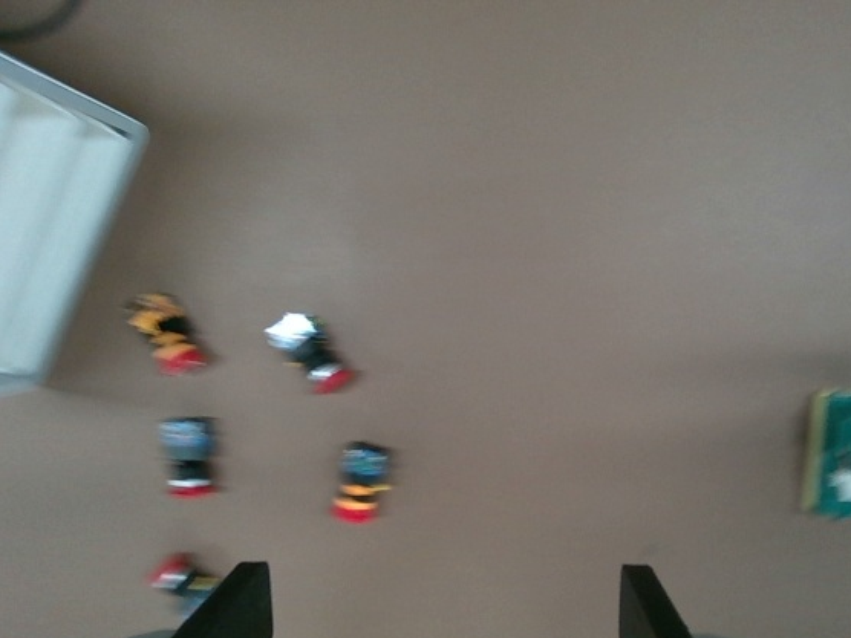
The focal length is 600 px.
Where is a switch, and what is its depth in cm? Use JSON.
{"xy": [845, 453], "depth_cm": 56.1}
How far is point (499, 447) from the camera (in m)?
0.604
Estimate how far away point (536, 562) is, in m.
0.620
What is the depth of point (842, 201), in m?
0.569
